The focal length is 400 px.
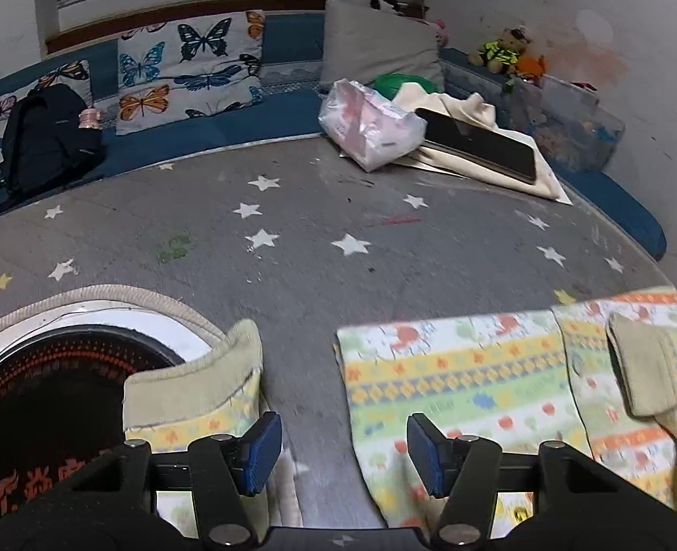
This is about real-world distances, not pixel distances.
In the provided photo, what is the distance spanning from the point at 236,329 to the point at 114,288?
0.399ft

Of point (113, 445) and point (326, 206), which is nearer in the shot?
point (113, 445)

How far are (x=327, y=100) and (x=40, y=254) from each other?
1.176 feet

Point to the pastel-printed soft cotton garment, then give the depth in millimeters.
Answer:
(470, 393), 217 millimeters

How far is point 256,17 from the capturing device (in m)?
1.399

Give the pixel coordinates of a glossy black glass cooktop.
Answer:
[25,430]

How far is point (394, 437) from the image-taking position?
195mm

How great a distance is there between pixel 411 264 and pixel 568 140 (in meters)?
1.320

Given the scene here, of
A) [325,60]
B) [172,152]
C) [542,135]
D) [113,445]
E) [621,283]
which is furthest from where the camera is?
[325,60]

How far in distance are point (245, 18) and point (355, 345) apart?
1.667 meters

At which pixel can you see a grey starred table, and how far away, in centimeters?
(290, 271), 29.3 centimeters

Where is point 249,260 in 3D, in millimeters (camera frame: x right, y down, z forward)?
(-68, -12, 299)

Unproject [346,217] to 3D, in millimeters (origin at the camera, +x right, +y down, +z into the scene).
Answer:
(7, -51, 350)

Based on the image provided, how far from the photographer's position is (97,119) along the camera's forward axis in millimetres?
1041

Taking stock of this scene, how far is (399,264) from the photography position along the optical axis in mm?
308

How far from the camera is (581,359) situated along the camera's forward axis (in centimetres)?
23.4

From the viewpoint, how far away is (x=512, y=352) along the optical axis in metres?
0.236

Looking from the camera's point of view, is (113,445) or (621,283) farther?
(621,283)

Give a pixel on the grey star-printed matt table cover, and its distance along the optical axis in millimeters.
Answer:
[290,229], 333 millimeters

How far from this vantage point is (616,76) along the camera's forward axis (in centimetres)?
114.6

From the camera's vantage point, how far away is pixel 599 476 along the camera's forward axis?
0.221 ft

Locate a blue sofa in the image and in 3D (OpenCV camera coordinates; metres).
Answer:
(216, 133), at (-0.429, -0.511, 1.289)
